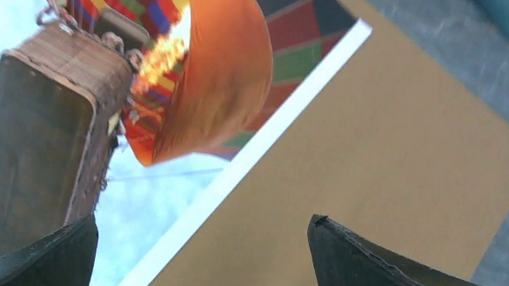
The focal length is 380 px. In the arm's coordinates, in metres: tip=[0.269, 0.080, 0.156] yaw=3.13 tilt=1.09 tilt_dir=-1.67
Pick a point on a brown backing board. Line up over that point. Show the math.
Brown backing board: pixel (396, 158)
Spot straight below the gripper: (171, 240)
Error right in the picture ≈ 0.200 m
Error up in the picture ≈ 0.073 m
Picture right, in the arm's axes = (cos(yaw), sin(yaw)) = (cos(3.13), sin(3.13)) = (-1.000, 0.012)
Picture up, in the arm's axes = (-sin(yaw), cos(yaw)) = (-0.012, -1.000)
Move = error right × picture right + error up × picture up = 0.200 × (-1.000, 0.012) + 0.073 × (-0.012, -1.000) = (-0.201, -0.071) m
New position = tip + move = (0.269, 0.080) + (-0.201, -0.071) = (0.068, 0.009) m
Distance to move = √((-0.201)² + (-0.071)²) = 0.213 m
Lined up already (within 0.02 m)? 0.213 ≥ 0.02, so no
